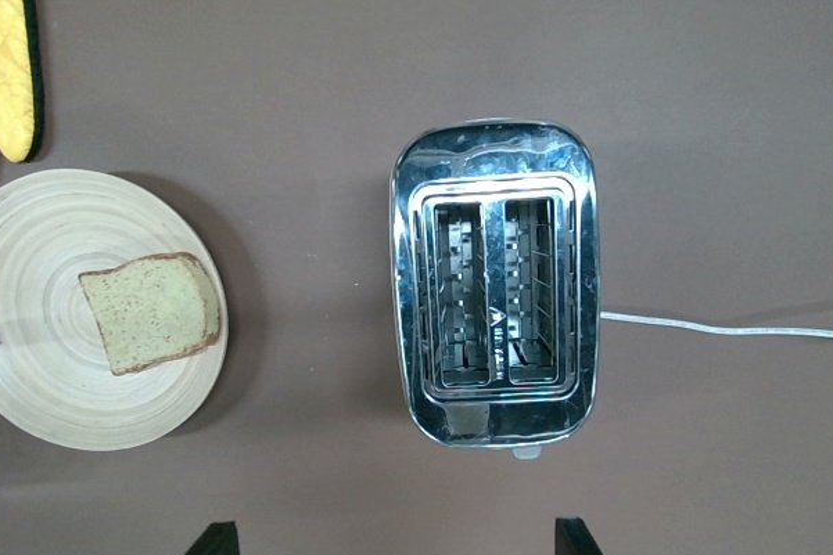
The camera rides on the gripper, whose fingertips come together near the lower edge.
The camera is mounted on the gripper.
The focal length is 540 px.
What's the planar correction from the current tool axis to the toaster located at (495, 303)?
right 6.0 cm and up 5.4 cm
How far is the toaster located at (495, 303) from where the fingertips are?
26.2 cm
